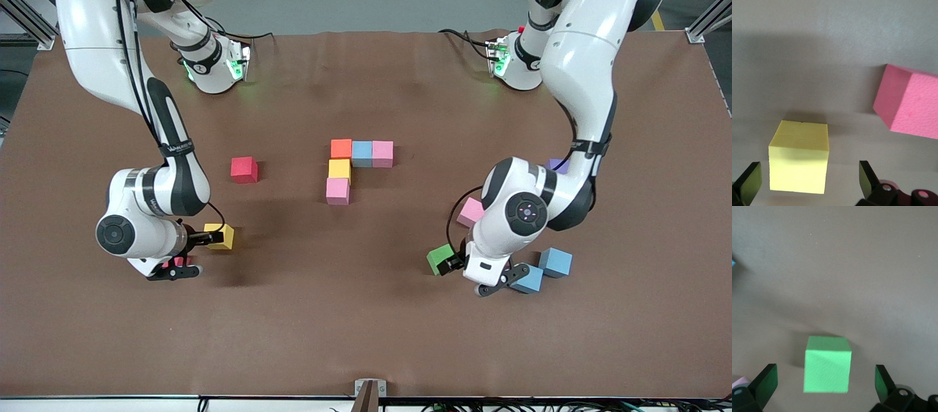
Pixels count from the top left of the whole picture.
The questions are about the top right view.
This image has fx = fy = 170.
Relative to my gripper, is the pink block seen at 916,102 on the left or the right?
The pink block seen at 916,102? right.
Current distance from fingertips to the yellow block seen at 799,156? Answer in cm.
Around 1.5 centimeters, I'd say.
